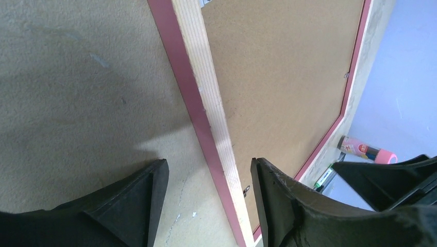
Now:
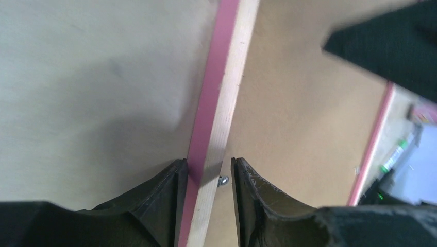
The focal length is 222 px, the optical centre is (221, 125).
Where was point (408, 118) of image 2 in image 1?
[339, 146]
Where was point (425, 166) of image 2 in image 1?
[342, 187]
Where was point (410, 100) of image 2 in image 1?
[343, 133]
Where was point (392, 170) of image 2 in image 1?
[322, 186]
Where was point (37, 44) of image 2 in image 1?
[150, 35]
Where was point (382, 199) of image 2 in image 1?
hidden
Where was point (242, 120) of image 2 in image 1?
[248, 124]
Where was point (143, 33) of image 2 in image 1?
[211, 43]
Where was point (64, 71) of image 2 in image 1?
[157, 59]
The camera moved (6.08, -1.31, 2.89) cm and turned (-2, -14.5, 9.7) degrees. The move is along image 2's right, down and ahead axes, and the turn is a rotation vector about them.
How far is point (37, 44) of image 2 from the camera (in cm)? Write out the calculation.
In image 1: (150, 35)
Lens distortion: small
With the camera's turn undone = (150, 35) rotated by (2, 14.5, -9.7) degrees = (194, 39)
Shift in x = 194 − 37 = 157 px
Pixels from centre = 194 − 221 = -27 px
Depth = (focal length × move right − pixels from centre × move ahead) / shift = (222 × 6.08 − (-27) × 2.89) / 157 = (1349.76 − (-78.03)) / 157 = 1427.79 / 157 = 9.1 cm
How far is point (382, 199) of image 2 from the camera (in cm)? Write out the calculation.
In image 1: hidden, so can't triangulate
Estimated depth ≈ 46.8 cm
